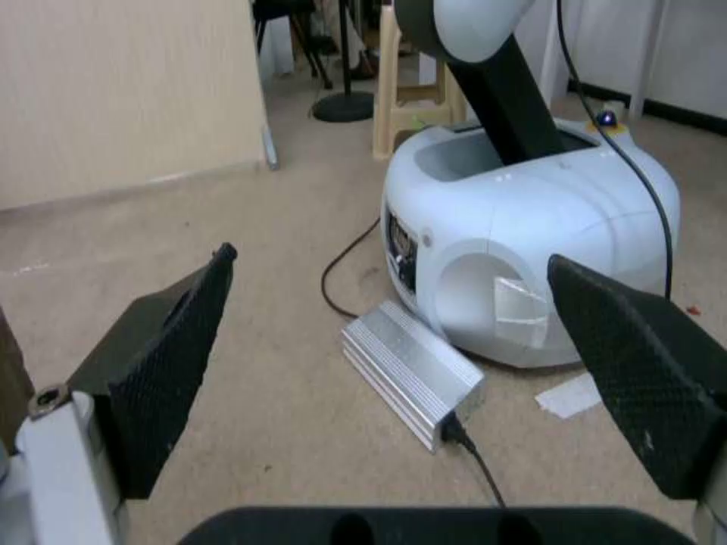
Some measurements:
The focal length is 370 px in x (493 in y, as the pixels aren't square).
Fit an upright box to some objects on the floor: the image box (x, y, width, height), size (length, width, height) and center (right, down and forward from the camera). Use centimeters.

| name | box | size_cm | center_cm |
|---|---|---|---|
| silver metal power adapter | [342, 301, 143, 152] | [23.8, 11.7, 5.8] | [7.6, 12.2, 63.0] |

